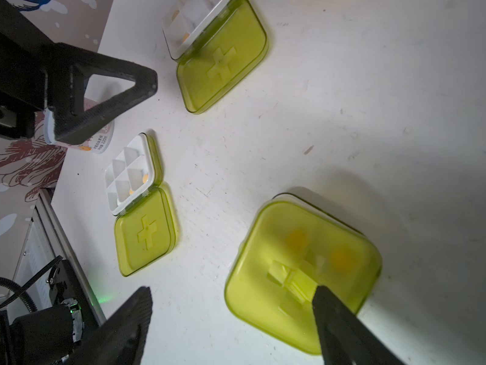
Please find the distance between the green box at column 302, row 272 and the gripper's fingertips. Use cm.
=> 5.1 centimeters.
